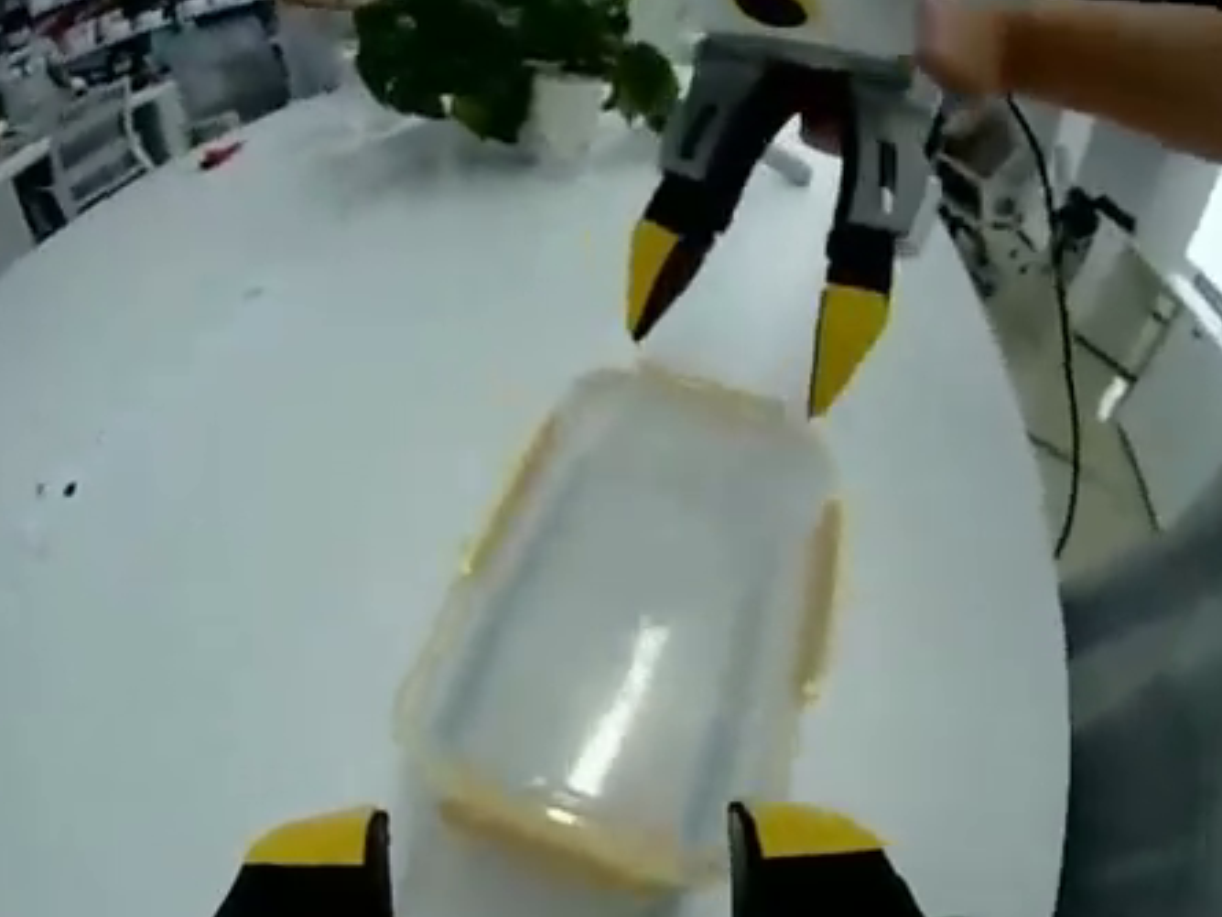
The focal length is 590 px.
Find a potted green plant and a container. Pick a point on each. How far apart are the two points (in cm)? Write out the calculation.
Potted green plant: pixel (487, 45), depth ≈ 41.3 cm
Container: pixel (621, 660), depth ≈ 23.3 cm
Offset across the image ≈ 54.1 cm
Depth offset = 41.3 - 23.3 = 18.0 cm
Straight-line distance = √(offset across the image² + depth offset²) = √(54.1² + 18.0²) = 57.0 cm
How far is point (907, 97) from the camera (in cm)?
13.1
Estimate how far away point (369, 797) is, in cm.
19.2
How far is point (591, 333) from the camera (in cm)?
35.9
